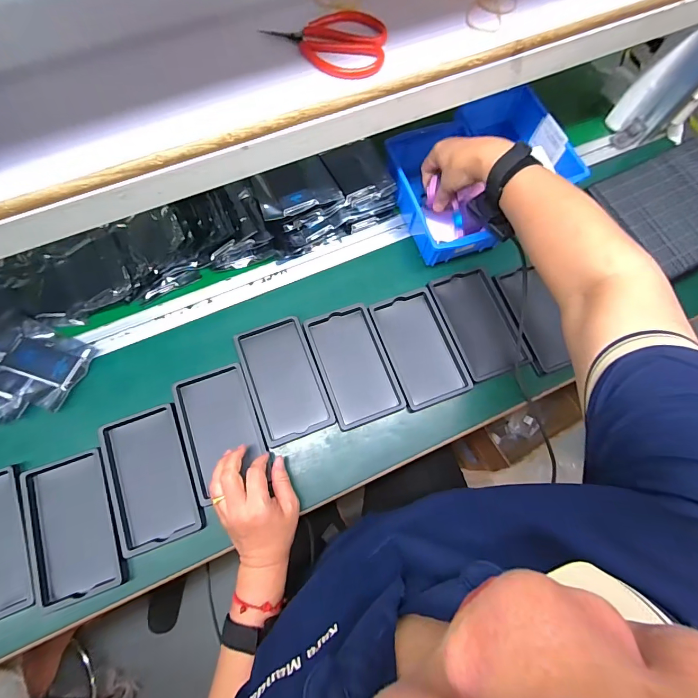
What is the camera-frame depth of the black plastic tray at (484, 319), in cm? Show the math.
Edge pixels: (456, 274), (502, 372)
Physical size parallel to the image plane ≈ 15.6 cm
Apparent size = sqrt((502 - 456)^2 + (372 - 274)^2) = 108 px
Focal length ≈ 370 px
Depth = focal length * physical size / apparent size = 370 * 15.6 / 108 = 53.4 cm
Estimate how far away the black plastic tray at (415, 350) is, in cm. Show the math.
Edge pixels: (397, 297), (440, 402)
Physical size parallel to the image plane ≈ 15.9 cm
Apparent size = sqrt((440 - 397)^2 + (402 - 297)^2) = 113 px
Depth = focal length * physical size / apparent size = 370 * 15.9 / 113 = 52.1 cm
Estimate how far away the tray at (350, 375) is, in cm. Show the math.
Edge pixels: (334, 313), (374, 420)
Physical size parallel to the image plane ≈ 15.8 cm
Apparent size = sqrt((374 - 334)^2 + (420 - 313)^2) = 114 px
Depth = focal length * physical size / apparent size = 370 * 15.8 / 114 = 51.3 cm
